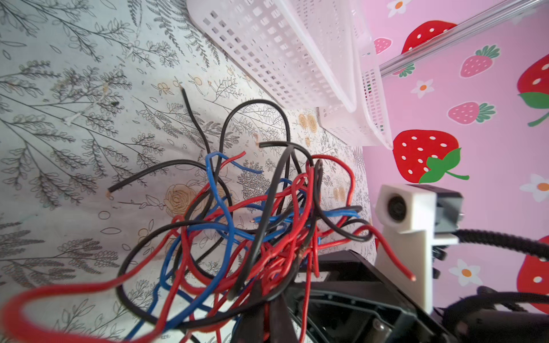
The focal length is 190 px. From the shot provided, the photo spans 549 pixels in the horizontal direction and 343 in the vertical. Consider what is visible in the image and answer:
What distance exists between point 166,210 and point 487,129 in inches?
31.78

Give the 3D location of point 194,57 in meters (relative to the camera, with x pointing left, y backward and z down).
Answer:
(0.079, -0.210, -0.125)

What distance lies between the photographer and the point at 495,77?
1.783 ft

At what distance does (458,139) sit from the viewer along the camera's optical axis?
22.48 inches

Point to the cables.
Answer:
(267,222)

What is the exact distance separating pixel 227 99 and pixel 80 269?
0.198 metres

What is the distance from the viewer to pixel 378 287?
13.8 cm

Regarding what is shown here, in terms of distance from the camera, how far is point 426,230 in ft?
0.442

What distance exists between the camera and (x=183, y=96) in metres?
0.193

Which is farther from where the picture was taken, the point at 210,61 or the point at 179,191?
the point at 210,61

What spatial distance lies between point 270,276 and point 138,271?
104 millimetres

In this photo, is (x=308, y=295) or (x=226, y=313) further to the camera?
(x=308, y=295)

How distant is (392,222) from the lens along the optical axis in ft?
0.494

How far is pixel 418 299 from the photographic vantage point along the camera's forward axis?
137 mm

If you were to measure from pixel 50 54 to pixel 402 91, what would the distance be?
88.8cm

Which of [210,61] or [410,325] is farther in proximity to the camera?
[210,61]

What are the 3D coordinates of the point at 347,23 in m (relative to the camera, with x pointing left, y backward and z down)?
(-0.141, -0.333, -0.254)

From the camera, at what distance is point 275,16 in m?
0.173
